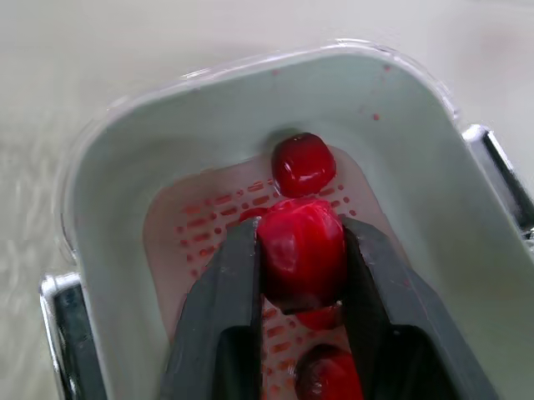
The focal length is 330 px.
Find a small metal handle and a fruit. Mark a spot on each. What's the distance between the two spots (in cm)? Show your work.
Small metal handle: pixel (71, 343), depth ~ 9.1 cm
Fruit: pixel (303, 162), depth ~ 16.1 cm
Offset in the image plane ~ 9.2 cm
Depth offset = 16.1 - 9.1 = 7.0 cm
Straight-line distance = sqrt(offset in the image plane**2 + depth offset**2) = sqrt(9.2**2 + 7.0**2) = 11.6 cm
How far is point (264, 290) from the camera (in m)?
0.082
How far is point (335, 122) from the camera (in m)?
0.167
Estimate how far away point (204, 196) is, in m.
0.169
